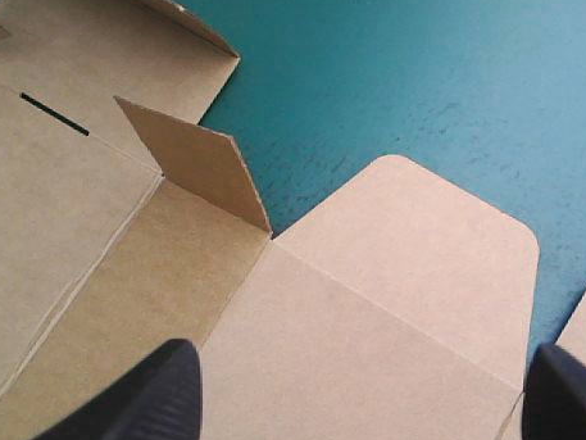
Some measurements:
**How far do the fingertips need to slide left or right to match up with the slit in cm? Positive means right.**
-22

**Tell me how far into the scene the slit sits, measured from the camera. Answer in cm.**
47

